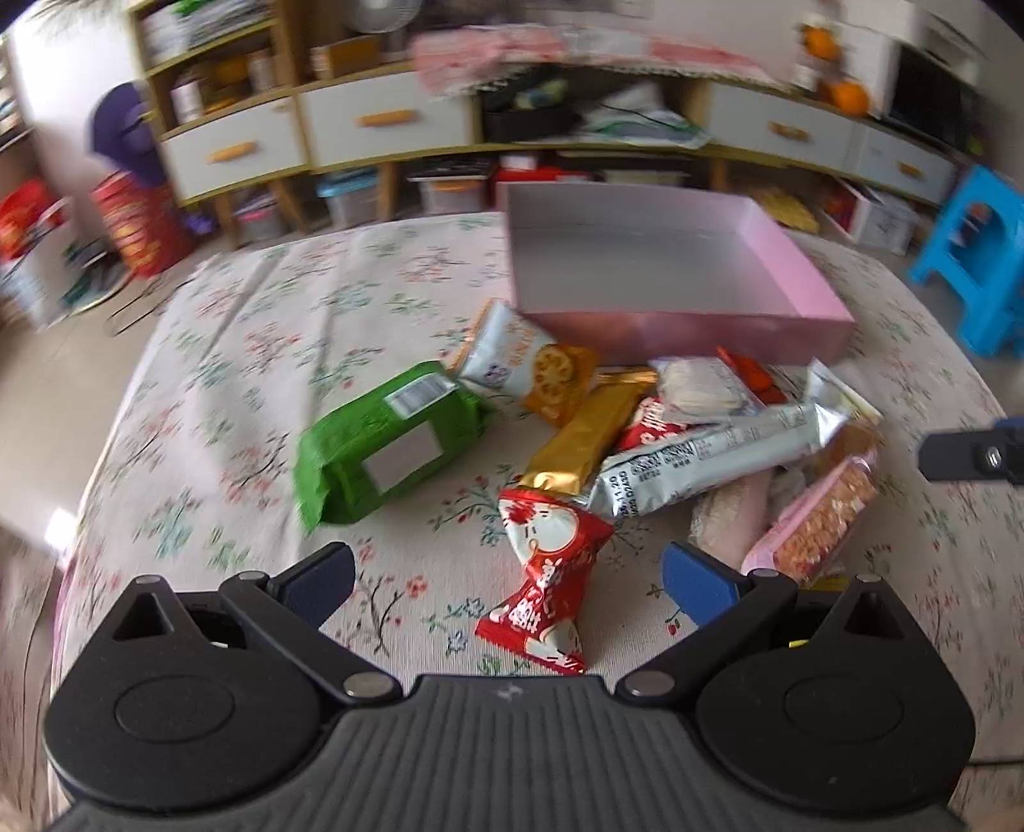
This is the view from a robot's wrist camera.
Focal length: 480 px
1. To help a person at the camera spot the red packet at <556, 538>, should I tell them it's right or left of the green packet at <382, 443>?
right
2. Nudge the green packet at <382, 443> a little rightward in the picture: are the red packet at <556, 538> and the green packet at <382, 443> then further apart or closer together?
closer together
